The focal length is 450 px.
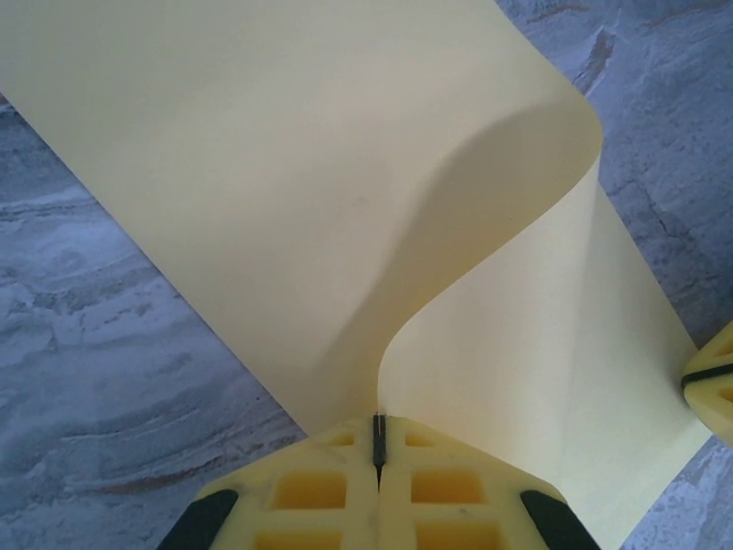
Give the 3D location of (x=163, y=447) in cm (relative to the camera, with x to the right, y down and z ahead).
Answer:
(-4.1, 3.4, 8.9)

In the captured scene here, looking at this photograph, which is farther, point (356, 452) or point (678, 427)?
point (678, 427)

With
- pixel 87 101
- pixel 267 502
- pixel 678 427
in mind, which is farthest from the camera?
pixel 678 427

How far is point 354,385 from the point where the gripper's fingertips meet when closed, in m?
0.01

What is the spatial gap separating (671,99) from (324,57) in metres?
0.10

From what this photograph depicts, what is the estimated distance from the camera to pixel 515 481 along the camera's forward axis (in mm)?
65

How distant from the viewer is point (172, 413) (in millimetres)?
89

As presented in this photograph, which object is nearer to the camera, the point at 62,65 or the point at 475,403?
the point at 62,65

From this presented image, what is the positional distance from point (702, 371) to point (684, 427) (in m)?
0.02

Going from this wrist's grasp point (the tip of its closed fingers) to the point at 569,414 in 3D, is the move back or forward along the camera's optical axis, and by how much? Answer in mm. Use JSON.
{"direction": "forward", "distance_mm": 23}

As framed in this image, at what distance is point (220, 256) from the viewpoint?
90 mm

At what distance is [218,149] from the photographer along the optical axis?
0.291 feet

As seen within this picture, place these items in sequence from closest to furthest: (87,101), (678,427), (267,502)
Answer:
(267,502)
(87,101)
(678,427)

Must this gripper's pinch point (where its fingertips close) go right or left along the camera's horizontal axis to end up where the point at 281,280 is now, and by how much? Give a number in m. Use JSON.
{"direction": "left", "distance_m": 0.020}

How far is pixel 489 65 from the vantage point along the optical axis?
0.343ft

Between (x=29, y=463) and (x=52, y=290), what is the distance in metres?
0.03

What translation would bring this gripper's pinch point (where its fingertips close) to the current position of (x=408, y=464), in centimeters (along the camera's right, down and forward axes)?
(0.4, -0.5, -2.3)

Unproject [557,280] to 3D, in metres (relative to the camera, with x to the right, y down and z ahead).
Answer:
(0.046, 0.001, 0.112)

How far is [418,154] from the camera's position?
101 mm

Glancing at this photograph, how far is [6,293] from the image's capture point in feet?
0.26

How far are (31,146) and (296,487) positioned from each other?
0.08m

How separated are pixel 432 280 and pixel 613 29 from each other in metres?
0.08

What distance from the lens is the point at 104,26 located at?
0.08 metres

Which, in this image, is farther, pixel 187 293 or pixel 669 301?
pixel 669 301

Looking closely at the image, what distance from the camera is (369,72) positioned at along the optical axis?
0.317 ft

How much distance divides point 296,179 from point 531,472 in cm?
9.1

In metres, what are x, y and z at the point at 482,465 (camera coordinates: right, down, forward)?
(0.017, 0.029, 0.069)
